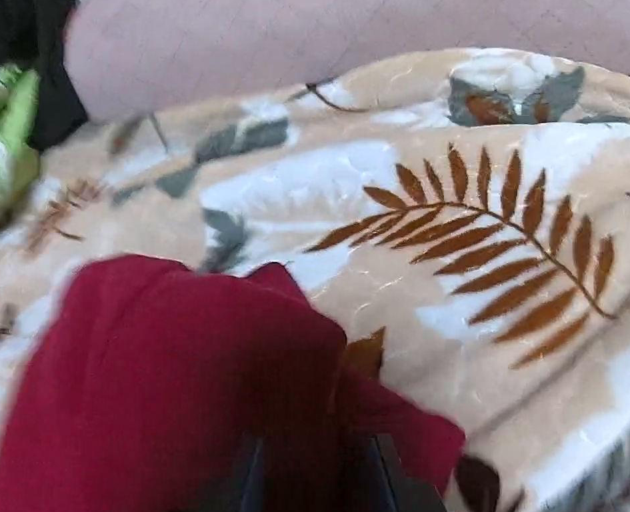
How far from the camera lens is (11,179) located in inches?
14.48

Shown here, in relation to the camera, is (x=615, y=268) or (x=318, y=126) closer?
(x=615, y=268)

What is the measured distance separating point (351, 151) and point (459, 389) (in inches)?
6.05

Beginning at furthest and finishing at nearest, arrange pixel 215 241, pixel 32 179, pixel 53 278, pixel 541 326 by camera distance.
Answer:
pixel 32 179 > pixel 53 278 > pixel 215 241 > pixel 541 326

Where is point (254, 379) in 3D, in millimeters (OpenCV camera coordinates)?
(-20, 41, 133)

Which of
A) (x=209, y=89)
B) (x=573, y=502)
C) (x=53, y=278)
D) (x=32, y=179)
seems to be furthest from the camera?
(x=32, y=179)

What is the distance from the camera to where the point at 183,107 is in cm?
36.8

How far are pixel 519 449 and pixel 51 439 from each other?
199 millimetres

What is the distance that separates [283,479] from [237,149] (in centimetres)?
27.9

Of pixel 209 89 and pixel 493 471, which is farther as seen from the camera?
pixel 209 89

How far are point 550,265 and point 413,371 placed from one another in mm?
94

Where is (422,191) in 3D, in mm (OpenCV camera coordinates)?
(63, -40, 240)

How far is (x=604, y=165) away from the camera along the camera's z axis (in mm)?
215

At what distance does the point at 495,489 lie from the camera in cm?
12.7

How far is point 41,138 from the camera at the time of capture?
0.401 meters

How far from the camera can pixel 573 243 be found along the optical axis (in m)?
0.195

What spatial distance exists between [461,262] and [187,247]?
172 mm

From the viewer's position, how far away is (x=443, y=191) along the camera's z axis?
23.7 cm

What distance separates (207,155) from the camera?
0.345m

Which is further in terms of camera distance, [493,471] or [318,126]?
[318,126]

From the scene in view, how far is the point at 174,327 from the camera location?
0.149 m

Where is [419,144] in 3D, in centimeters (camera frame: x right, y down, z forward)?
(6.2, -6.9, 23.8)

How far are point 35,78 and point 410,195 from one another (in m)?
0.520
